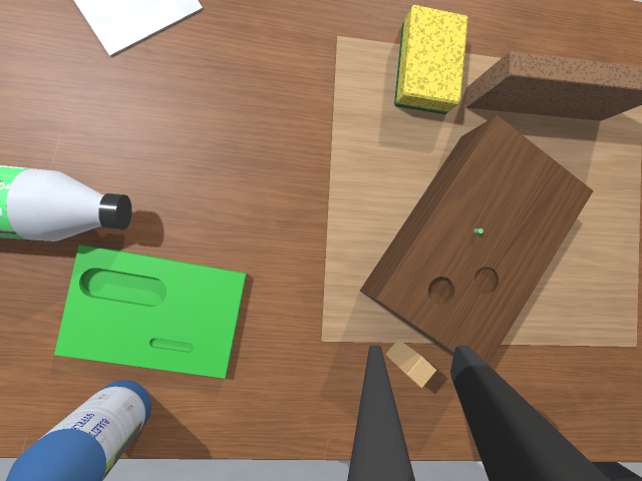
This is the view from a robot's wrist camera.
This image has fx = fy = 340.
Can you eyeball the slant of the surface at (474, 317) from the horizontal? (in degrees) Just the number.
0
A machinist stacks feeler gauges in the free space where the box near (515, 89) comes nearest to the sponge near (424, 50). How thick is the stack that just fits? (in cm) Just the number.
1.9
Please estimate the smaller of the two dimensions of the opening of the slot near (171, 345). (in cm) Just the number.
0.9
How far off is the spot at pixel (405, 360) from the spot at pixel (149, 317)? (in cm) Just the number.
23.2
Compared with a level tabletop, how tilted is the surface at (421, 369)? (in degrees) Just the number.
1
